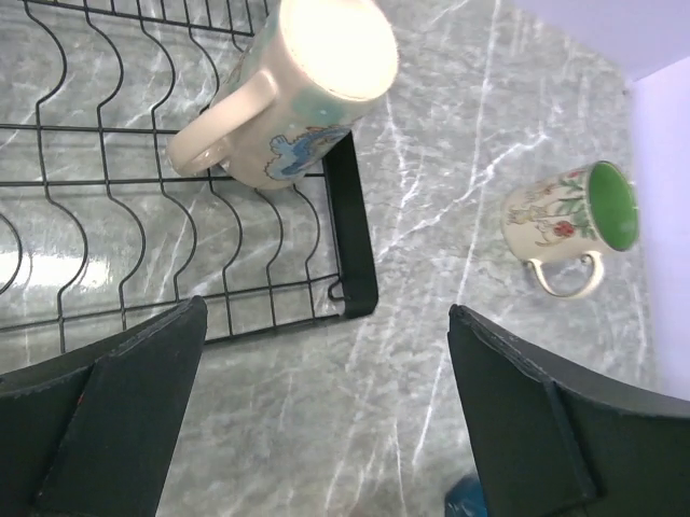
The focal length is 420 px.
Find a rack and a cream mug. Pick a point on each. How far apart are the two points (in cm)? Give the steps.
Rack: at (111, 237), depth ≈ 30.6 cm
Cream mug: at (319, 64), depth ≈ 21.8 cm
Difference across the image ≈ 17.8 cm
Depth difference = 30.6 - 21.8 = 8.8 cm
Straight-line distance = √(difference across the image² + depth difference²) = √(17.8² + 8.8²) = 19.9 cm
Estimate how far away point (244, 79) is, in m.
0.242
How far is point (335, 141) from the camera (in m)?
0.283
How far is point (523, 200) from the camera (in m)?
0.505
